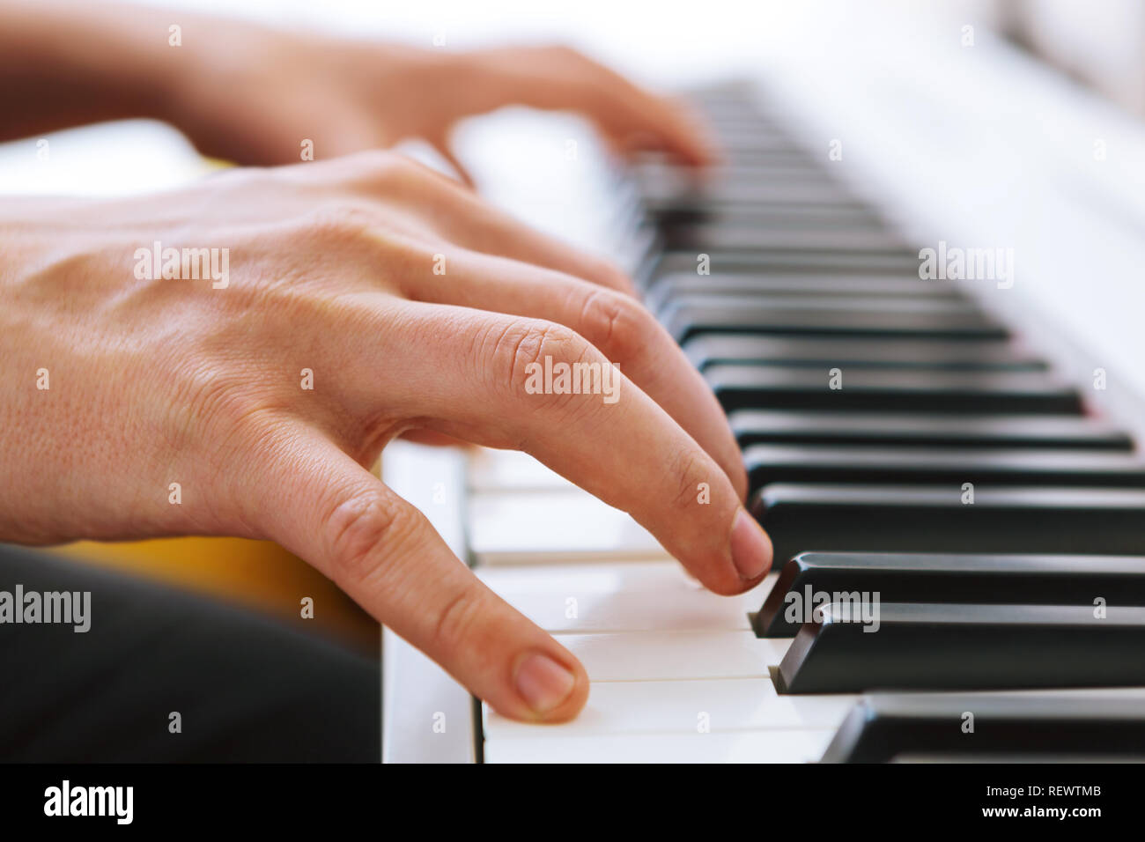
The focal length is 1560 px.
The nearer to the camera, of the white piano key @ [683, 709] and the black piano key @ [927, 430], is the white piano key.
Along its longest axis, the black piano key @ [927, 430] measures eight centimetres.
